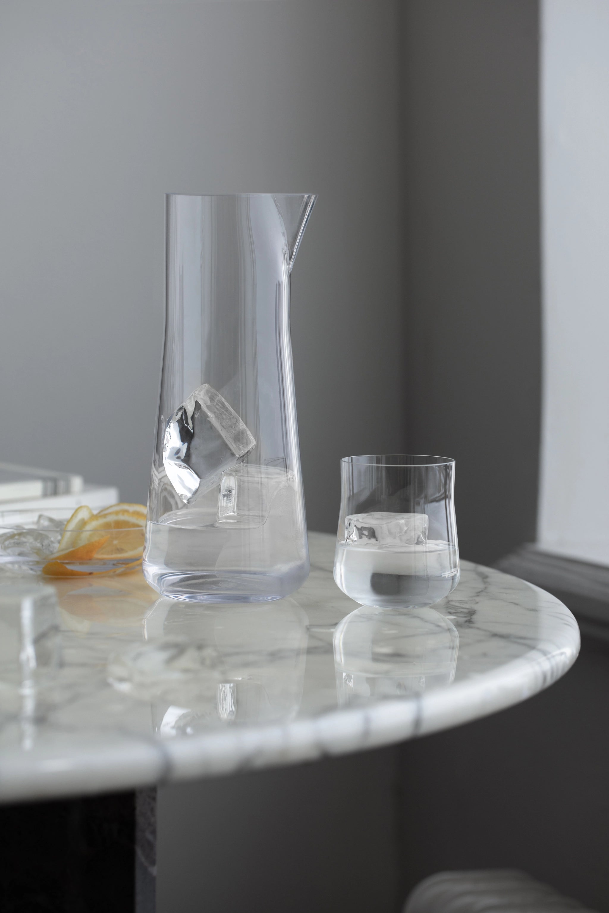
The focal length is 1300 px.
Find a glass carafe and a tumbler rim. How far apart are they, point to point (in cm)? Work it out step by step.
Glass carafe: pixel (228, 404), depth ≈ 81.6 cm
Tumbler rim: pixel (397, 457), depth ≈ 89.4 cm
Difference in the image plane ≈ 11.6 cm
Depth difference = 89.4 - 81.6 = 7.8 cm
Straight-line distance = sqrt(difference in the image plane^2 + depth difference^2) = sqrt(11.6^2 + 7.8^2) = 14.0 cm
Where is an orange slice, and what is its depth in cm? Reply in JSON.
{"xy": [119, 531], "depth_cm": 91.1}
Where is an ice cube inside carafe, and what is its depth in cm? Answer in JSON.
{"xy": [203, 443], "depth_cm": 82.0}
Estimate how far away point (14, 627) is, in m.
0.68
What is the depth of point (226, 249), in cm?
81.4
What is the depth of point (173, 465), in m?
0.83
